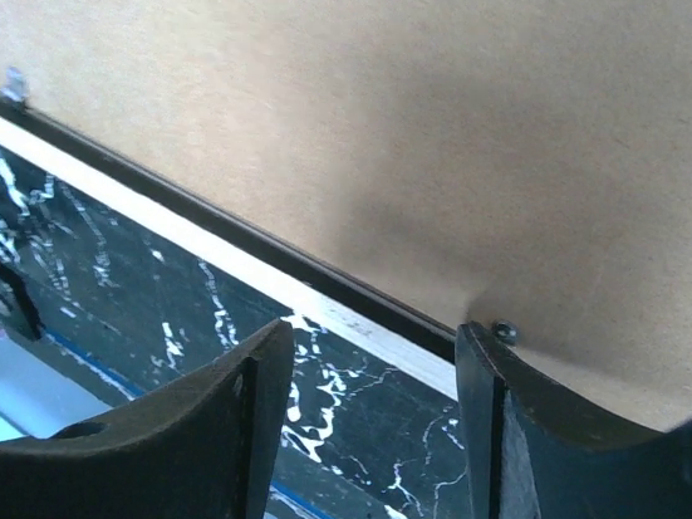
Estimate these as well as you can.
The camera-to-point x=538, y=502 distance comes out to 65 millimeters.
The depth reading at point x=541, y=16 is 95 millimeters.
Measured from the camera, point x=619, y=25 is 89 millimeters away.
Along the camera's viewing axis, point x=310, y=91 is 134 millimeters out.
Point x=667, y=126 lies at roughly 94 millimeters from the camera.
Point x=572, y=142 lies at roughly 105 millimeters from the camera.
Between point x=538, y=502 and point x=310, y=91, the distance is 104 millimeters.
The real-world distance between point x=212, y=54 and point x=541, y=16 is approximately 85 millimeters.
